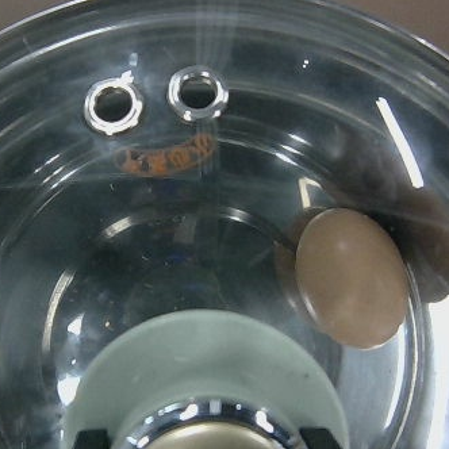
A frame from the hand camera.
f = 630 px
If the items were numbered upward starting from the bottom of the picture, which of the lid at (123,162) or the tan egg at (352,283) gets the larger number?
Answer:
the lid
I want a half-size crop that excludes the lid at (123,162). Which half do I discard, left or right?
Answer:
left
Mirror this picture across its vertical midline: is the lid at (123,162) now left or right of centre?
Answer:
right
Stitching this image onto the left end of a panorama, would the tan egg at (352,283) sit nearer the stitch line than the far edge?
Answer:
yes
